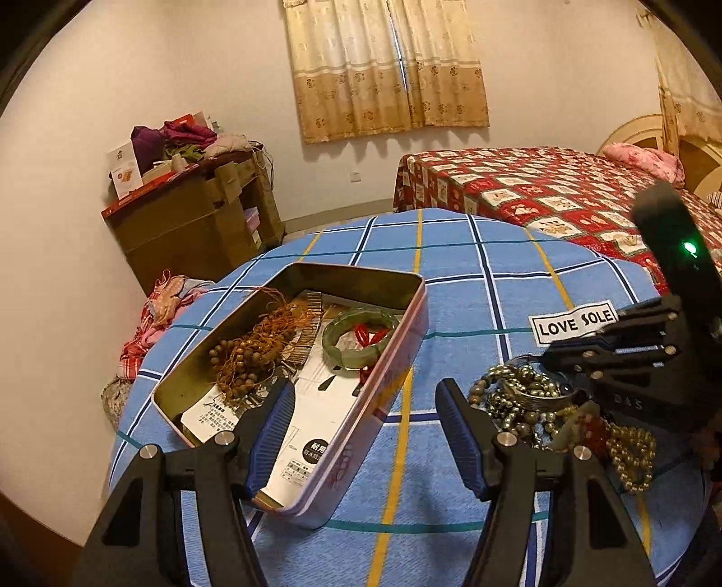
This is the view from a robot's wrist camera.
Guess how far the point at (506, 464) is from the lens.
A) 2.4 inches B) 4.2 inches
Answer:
A
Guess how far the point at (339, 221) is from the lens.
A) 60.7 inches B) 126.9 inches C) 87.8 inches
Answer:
C
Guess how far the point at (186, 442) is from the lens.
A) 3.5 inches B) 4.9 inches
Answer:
B
